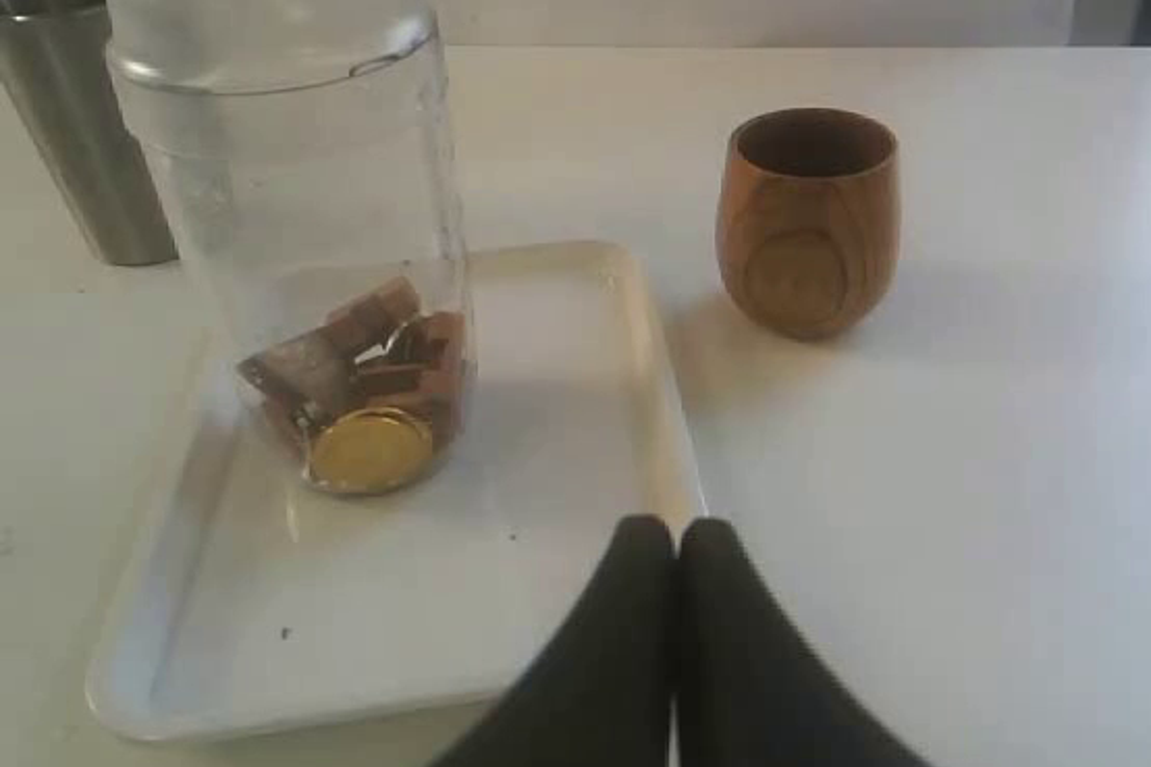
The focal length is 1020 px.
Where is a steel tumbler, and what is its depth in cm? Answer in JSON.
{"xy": [84, 102], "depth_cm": 45.7}
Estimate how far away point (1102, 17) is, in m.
0.766
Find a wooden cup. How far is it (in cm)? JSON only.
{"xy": [811, 221], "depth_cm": 41.1}
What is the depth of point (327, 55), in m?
0.270
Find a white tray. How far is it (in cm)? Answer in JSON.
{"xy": [561, 580], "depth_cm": 33.9}
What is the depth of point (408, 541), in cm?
35.6
